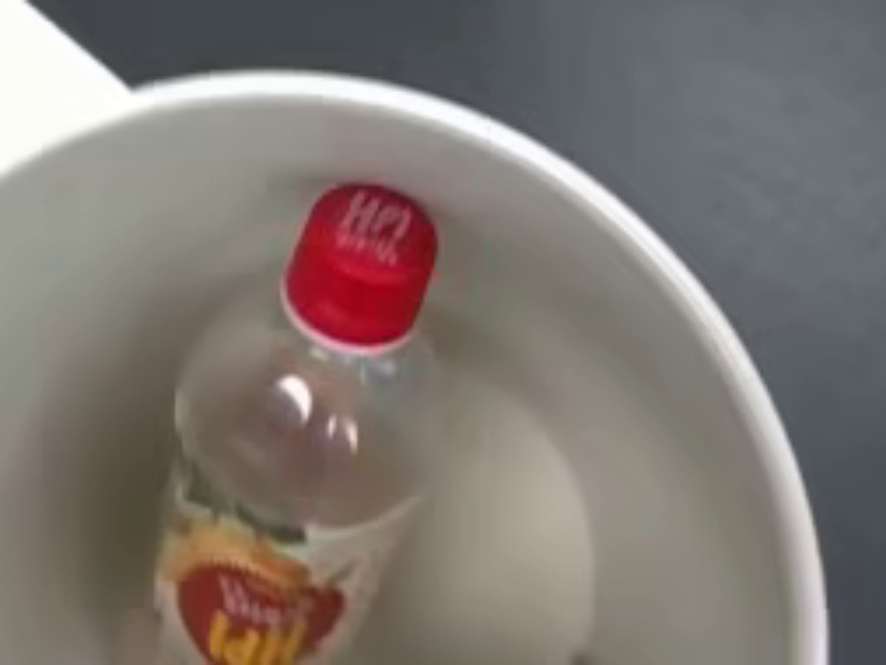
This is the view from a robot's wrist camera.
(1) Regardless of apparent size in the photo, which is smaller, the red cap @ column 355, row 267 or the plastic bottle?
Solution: red cap
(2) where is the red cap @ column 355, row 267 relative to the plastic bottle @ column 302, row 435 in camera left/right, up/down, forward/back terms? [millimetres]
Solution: right: 14, then up: 42, then back: 19
